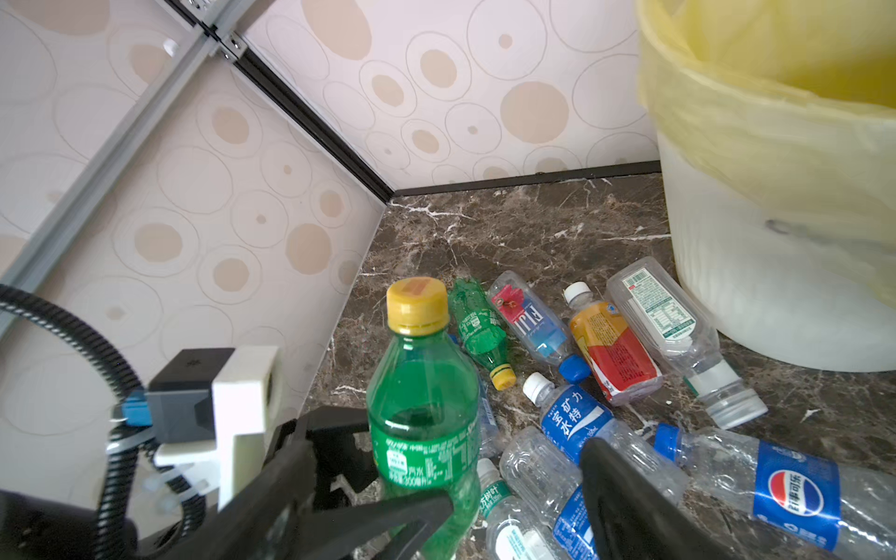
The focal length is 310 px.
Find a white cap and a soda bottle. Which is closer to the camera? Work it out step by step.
White cap: pixel (577, 288), depth ≈ 38.8 cm
Soda bottle: pixel (424, 383), depth ≈ 15.1 cm
Compare the depths: 15.1 < 38.8
Closer: soda bottle
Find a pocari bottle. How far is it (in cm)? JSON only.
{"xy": [577, 418], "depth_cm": 31.3}
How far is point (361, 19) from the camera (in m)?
0.44
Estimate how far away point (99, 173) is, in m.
0.42
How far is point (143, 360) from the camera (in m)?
0.49
